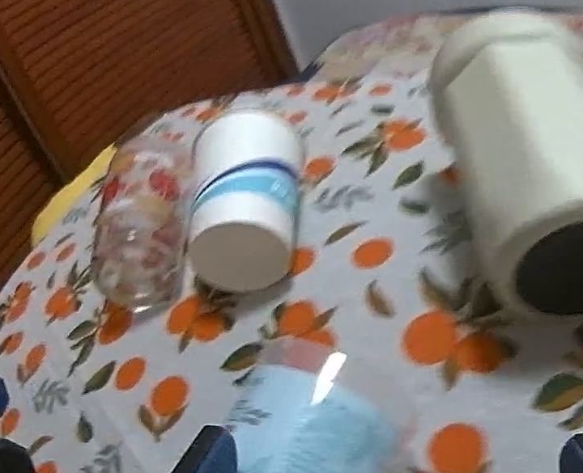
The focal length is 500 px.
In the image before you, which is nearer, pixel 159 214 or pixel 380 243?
pixel 380 243

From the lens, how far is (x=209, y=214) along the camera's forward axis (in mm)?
235

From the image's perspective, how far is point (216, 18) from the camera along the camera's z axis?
119.6cm

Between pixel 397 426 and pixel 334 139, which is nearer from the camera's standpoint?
pixel 397 426

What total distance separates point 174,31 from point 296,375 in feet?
3.67

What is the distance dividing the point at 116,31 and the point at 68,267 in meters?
0.76

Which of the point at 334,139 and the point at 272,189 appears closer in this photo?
the point at 272,189

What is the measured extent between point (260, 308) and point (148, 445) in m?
0.09

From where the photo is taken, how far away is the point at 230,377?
22.3 centimetres

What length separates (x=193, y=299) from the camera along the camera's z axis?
0.904 feet

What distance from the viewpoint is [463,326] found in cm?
19.5

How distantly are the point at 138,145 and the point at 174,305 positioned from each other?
11.2 cm

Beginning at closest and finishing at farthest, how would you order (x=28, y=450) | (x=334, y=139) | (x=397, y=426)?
1. (x=397, y=426)
2. (x=28, y=450)
3. (x=334, y=139)

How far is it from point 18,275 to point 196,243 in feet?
0.88

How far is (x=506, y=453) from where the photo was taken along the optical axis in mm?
147

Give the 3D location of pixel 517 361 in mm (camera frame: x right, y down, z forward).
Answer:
(86, 47, 172)

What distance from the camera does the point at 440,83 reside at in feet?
0.74

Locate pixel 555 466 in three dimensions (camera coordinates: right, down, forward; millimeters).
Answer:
(86, 76, 135)

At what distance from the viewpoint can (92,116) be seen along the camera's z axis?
0.92 metres

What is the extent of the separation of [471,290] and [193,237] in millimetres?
131

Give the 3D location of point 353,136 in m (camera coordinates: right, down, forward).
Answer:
(0.042, -0.072, 0.351)

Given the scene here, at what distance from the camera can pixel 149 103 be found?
1043 millimetres

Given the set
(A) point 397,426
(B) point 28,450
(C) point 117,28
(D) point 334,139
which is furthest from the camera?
(C) point 117,28
